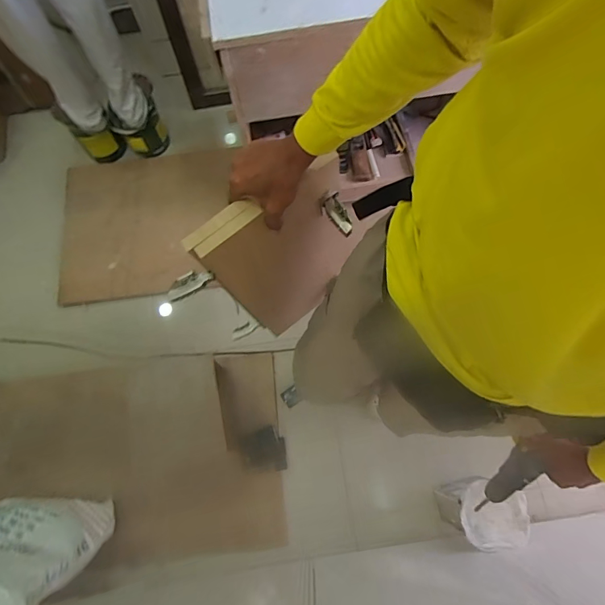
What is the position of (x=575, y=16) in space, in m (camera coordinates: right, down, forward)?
(0.112, -0.118, 0.169)

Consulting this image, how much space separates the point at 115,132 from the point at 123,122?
0.175 feet

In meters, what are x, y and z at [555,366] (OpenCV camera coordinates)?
(0.185, 0.047, 0.300)

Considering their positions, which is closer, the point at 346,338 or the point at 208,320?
the point at 346,338

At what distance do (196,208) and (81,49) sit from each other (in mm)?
600

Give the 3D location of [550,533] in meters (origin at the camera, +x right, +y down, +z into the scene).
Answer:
(0.630, 0.587, 1.043)

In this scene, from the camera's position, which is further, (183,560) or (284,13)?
(183,560)

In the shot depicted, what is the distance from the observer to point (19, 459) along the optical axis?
1.28 meters

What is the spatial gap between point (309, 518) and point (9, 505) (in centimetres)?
83.9

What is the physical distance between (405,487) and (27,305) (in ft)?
5.00

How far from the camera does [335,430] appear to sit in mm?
1367

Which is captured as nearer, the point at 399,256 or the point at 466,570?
the point at 399,256

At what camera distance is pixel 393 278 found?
0.49 metres

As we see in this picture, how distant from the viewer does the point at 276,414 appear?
1.33 m

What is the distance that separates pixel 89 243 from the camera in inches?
61.32

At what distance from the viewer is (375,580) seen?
901 mm

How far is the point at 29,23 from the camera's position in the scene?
114.5 centimetres

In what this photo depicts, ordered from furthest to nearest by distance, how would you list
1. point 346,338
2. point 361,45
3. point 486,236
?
point 346,338
point 361,45
point 486,236

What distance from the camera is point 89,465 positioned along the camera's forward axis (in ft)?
4.23

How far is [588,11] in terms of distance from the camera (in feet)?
0.54

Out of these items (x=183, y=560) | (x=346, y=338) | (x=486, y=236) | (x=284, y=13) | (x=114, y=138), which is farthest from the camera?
(x=114, y=138)

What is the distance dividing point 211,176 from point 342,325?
3.942 feet

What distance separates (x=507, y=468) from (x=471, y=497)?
456 mm
